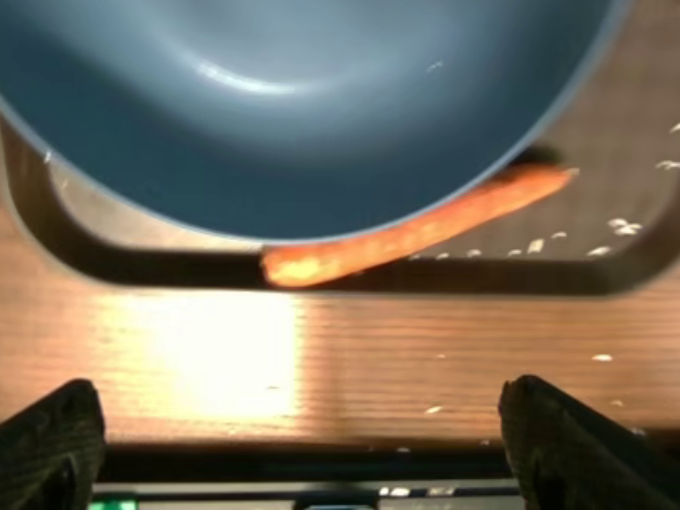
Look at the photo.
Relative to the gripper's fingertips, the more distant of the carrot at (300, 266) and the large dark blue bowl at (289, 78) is the large dark blue bowl.
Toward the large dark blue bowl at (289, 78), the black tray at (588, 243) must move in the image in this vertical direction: up.
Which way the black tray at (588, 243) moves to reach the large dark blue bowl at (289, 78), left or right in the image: left.
